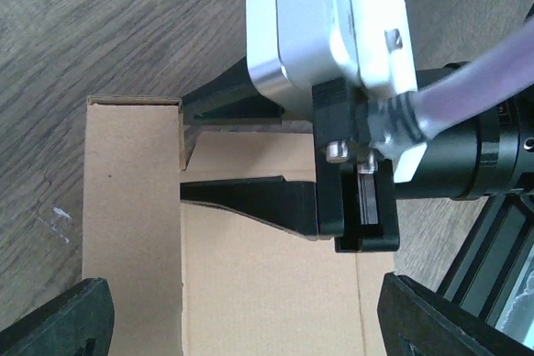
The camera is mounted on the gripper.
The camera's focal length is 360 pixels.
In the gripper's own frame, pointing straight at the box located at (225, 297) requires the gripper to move down.
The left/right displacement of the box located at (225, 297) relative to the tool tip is 0.013 m left.
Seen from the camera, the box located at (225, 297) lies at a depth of 0.243 m.
